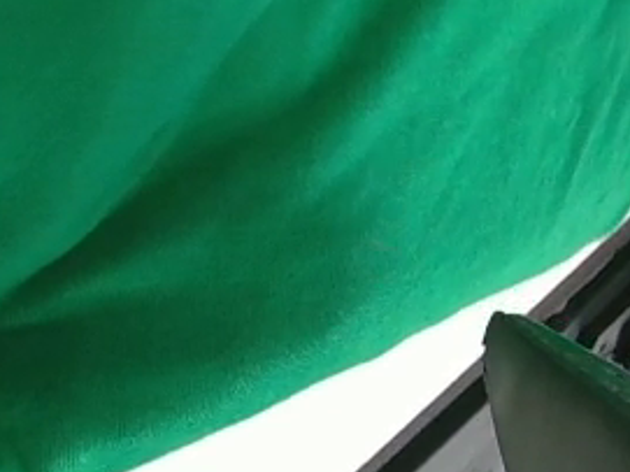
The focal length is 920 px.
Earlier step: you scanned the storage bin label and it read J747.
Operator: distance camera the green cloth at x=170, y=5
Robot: 14.1cm
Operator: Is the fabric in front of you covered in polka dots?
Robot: No, the fabric is plain, with no polka dots.
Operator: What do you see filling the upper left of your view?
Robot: It is a green piece of cloth with soft folds.
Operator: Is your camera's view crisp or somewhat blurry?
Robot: Somewhat blurry and soft
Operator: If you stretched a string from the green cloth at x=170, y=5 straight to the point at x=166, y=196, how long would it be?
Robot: 3.8cm
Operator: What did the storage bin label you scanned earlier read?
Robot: J747
